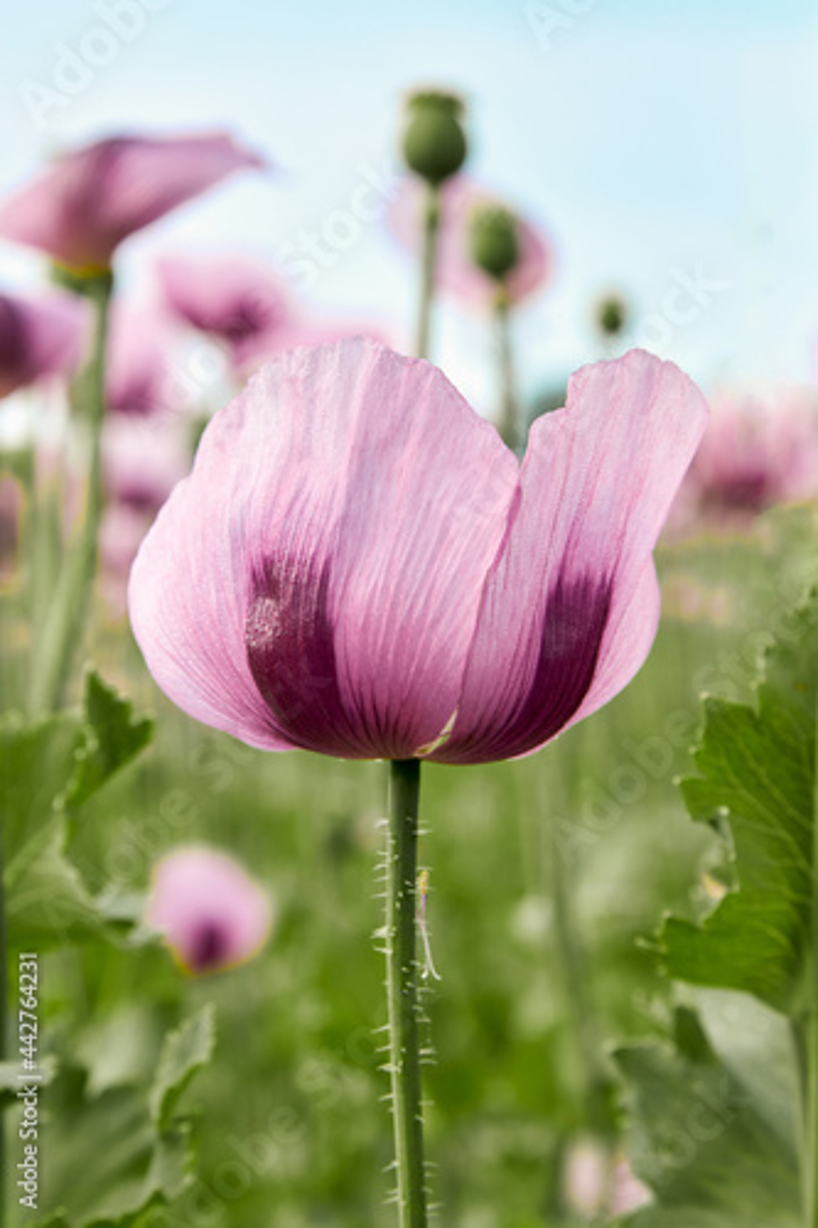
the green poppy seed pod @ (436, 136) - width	20 millimetres
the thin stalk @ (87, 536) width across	5 millimetres
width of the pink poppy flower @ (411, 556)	86 millimetres
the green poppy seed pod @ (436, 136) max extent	30 millimetres
